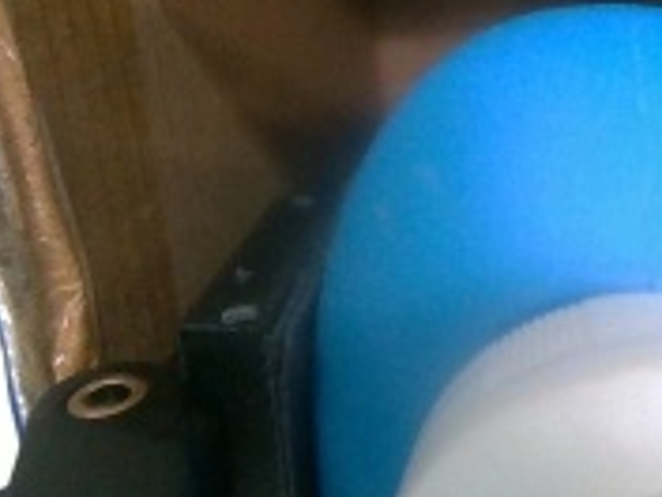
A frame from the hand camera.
From this vantage point, how far off is the blue bottle at x=607, y=201 (mm)? Format: JSON
Answer: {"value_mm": 67}
whether the spot at pixel x=321, y=47 is farther from the viewer than the spot at pixel x=171, y=201
Format: JSON
Answer: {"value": true}
What's the length of the vector from the spot at pixel x=171, y=201 to the blue bottle at x=607, y=201 (mm)? Format: JSON
Answer: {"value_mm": 43}
Estimate the camera's range to the spot at pixel x=438, y=261. In mm, please. Format: JSON
Answer: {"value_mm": 73}
How far into the scene is the spot at pixel x=441, y=303, counting from the camera (mm)? Format: JSON
Answer: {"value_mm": 72}
Along the viewing direction, how far away is the spot at pixel x=193, y=24 (mm)? Format: JSON
Answer: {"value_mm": 111}
